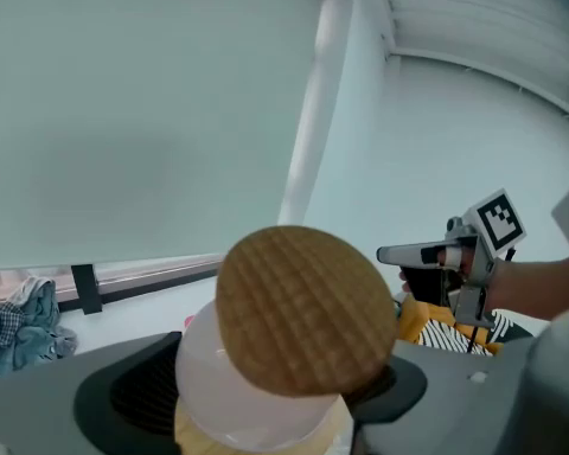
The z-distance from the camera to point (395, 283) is 1.63 m.
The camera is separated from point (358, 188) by 1.71 m.
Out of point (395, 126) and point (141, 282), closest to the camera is point (141, 282).
